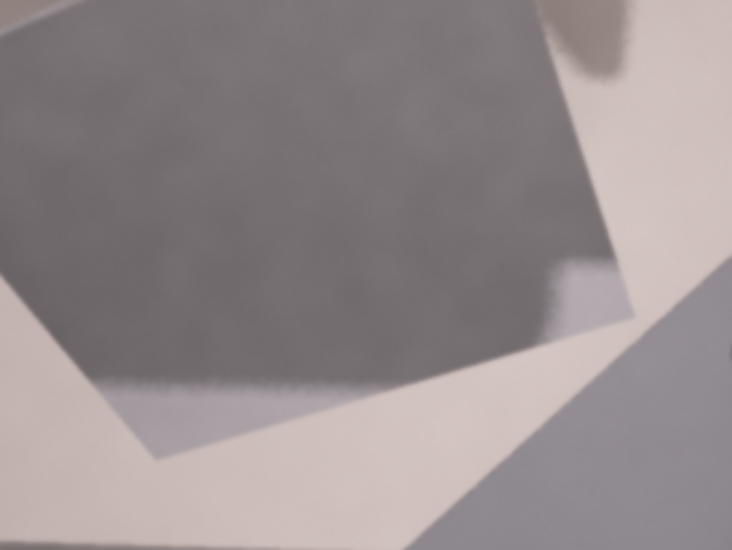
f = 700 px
<question>Camera distance of the block at pixel (280, 159), in mm?</question>
<answer>70 mm from the camera.</answer>
<question>From where this photo was taken, how far away is the spot at pixel (536, 529), in mm?</question>
<answer>Roughly 174 mm.</answer>
<question>Please verify whether the lens is less than 90 mm from the spot at pixel (536, 358).</question>
<answer>no</answer>
<question>Depth to the spot at pixel (18, 479), please. In mm, please.</question>
<answer>Roughly 177 mm.</answer>
